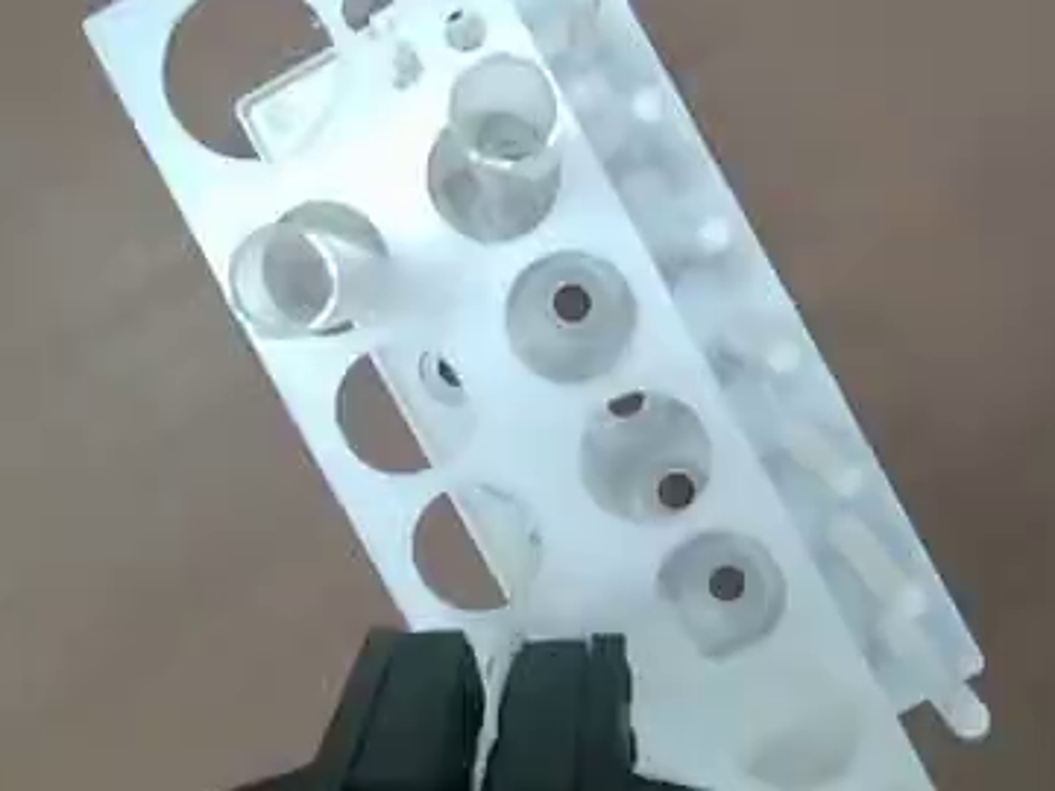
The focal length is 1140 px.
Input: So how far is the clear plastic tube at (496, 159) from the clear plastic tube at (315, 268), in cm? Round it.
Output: Approximately 4 cm
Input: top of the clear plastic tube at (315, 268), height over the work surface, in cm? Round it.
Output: Approximately 10 cm
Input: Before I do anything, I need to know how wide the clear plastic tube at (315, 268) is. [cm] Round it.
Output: Approximately 3 cm
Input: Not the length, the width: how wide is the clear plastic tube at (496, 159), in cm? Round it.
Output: Approximately 2 cm
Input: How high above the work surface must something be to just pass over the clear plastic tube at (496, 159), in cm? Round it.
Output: Approximately 10 cm
